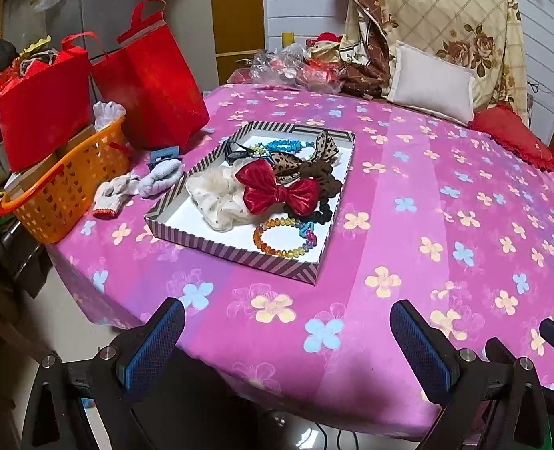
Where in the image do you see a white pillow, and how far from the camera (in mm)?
(431, 86), 779 mm

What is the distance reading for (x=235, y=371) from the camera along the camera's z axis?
0.611ft

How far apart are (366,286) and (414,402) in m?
0.13

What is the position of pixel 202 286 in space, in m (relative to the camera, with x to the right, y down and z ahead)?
(-0.081, 0.065, 0.253)

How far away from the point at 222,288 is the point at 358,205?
21.6 cm

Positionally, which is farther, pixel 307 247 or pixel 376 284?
pixel 307 247

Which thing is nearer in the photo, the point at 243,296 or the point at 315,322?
the point at 315,322

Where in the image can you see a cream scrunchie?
(215, 200)

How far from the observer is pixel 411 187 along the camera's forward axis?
0.37 meters

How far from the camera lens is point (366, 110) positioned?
0.66 metres

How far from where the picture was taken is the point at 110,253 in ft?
0.96

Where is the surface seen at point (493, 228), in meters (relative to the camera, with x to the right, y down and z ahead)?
(0.356, 0.002, 0.290)

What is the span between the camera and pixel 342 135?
1.475ft

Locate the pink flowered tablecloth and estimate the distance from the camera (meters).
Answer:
(431, 222), 0.307 meters

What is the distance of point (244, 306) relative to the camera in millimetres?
234

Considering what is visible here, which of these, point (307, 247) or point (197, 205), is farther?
point (197, 205)

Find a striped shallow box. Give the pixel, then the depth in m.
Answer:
(227,250), 0.257 m

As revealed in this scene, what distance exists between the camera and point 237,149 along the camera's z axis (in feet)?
1.54

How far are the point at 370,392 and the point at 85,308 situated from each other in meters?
0.68

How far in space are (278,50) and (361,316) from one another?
4.511 ft

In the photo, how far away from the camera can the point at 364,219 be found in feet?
1.04

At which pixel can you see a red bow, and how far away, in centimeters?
(279, 190), 30.8 centimeters

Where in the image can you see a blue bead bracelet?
[287, 146]
